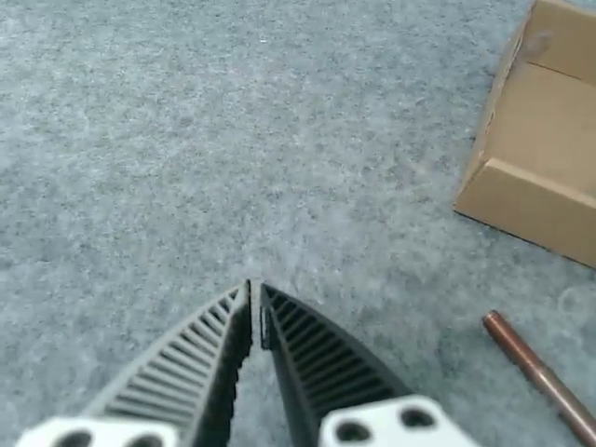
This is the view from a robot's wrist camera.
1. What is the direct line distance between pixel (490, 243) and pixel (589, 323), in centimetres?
roughly 5.3 centimetres
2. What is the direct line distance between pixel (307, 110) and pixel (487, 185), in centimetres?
roughly 10.3 centimetres
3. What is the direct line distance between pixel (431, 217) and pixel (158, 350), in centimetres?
roughly 15.8 centimetres
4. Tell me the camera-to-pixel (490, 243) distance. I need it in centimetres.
roughly 20.7 centimetres
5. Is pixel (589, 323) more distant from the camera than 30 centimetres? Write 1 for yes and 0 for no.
0
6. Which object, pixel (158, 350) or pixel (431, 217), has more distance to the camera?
pixel (431, 217)
